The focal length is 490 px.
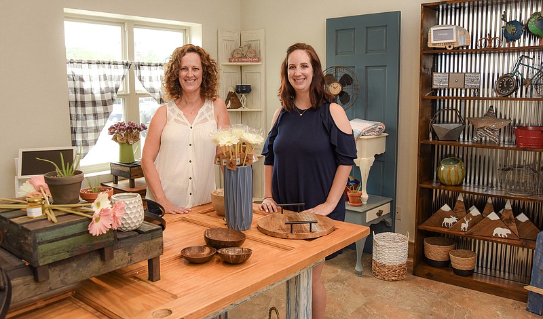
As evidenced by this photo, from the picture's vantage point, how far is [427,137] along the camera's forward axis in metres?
4.16

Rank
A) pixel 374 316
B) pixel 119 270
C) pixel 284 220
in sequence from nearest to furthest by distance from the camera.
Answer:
pixel 119 270
pixel 284 220
pixel 374 316

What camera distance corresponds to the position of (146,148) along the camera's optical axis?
2.68m

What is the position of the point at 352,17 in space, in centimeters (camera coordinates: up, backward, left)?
(132, -455, -76)

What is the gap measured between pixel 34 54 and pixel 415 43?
319cm

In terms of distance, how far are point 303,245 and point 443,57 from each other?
285 centimetres

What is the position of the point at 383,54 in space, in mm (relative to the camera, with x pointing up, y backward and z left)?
(946, -4395, -1014)

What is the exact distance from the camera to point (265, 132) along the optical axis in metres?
5.60

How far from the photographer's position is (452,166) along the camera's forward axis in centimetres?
400

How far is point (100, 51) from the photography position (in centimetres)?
462

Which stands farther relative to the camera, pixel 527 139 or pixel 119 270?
pixel 527 139

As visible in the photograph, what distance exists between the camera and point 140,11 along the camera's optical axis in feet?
15.2

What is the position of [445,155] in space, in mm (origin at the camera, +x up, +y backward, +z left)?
(32, -4238, -1515)

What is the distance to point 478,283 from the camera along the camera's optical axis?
383 cm

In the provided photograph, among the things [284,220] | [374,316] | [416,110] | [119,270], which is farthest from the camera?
[416,110]

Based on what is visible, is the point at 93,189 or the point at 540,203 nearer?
the point at 93,189

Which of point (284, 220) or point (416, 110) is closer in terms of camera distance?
point (284, 220)

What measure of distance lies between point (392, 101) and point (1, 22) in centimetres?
325

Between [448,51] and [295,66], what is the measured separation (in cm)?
196

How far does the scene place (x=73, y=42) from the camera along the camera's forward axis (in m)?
4.42

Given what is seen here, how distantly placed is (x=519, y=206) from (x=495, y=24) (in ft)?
4.81

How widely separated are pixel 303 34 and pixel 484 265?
2832mm

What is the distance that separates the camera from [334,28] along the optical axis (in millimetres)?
4703
